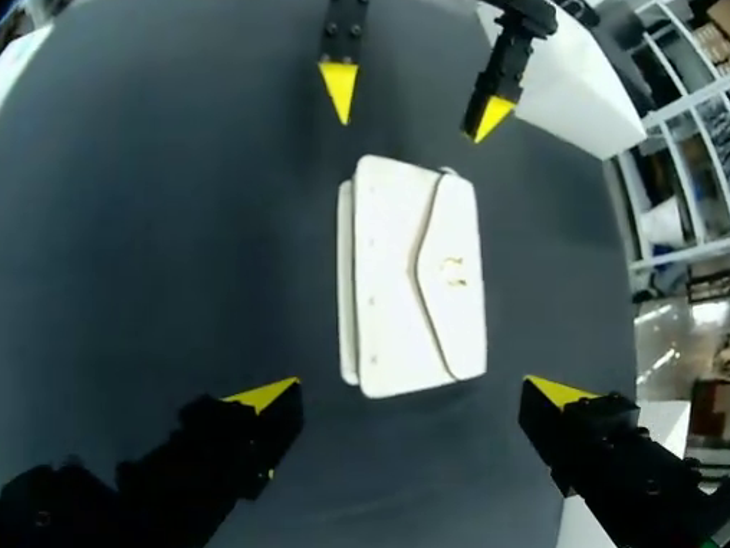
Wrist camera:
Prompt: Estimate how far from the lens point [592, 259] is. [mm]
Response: 432

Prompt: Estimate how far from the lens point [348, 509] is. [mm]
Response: 246

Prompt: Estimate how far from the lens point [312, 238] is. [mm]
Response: 290

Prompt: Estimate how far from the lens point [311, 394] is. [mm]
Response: 263

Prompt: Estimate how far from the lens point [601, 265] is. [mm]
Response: 441

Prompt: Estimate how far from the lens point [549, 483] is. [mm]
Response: 324

